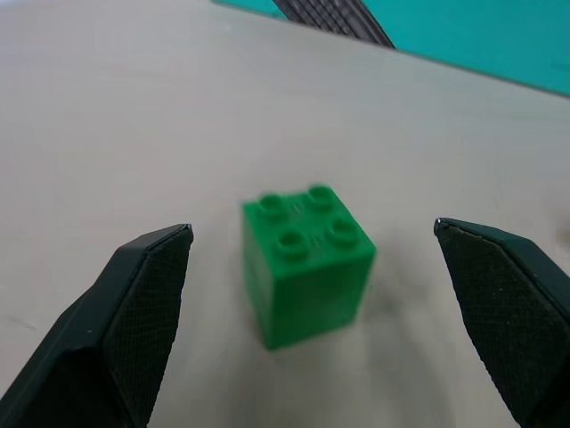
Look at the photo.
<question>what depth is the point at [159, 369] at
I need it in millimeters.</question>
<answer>Looking through the camera, the point at [159, 369] is about 75 millimeters away.</answer>
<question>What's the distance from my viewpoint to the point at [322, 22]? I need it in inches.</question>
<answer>The depth of the point at [322, 22] is 16.1 inches.</answer>
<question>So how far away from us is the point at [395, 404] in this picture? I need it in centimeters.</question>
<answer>Seen from the camera, the point at [395, 404] lies at a depth of 10.1 centimeters.</answer>
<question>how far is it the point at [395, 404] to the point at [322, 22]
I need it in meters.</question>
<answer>The actual distance between the point at [395, 404] and the point at [322, 22] is close to 0.416 meters.</answer>
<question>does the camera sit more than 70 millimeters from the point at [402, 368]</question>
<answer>yes</answer>
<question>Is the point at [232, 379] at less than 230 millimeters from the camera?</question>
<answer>yes</answer>
